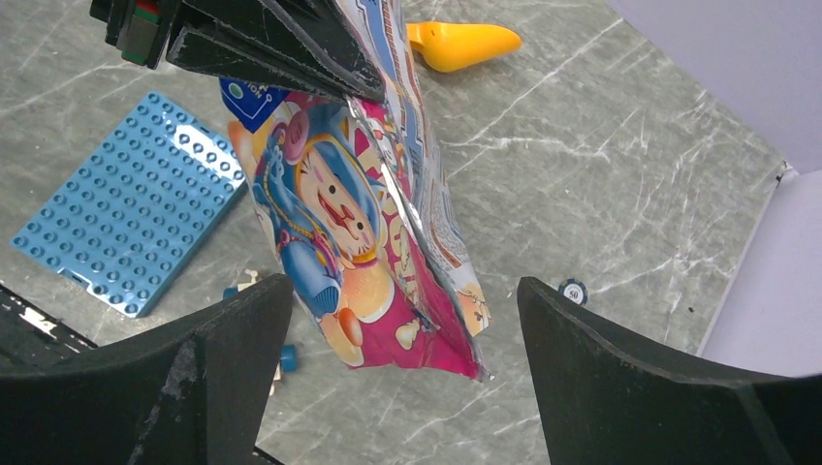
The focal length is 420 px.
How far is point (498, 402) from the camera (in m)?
0.477
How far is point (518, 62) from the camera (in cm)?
54.4
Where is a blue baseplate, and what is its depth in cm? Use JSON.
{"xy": [124, 223], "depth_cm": 39.9}
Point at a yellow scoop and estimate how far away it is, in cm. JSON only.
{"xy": [455, 46], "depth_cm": 47.0}
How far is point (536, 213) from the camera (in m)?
0.520
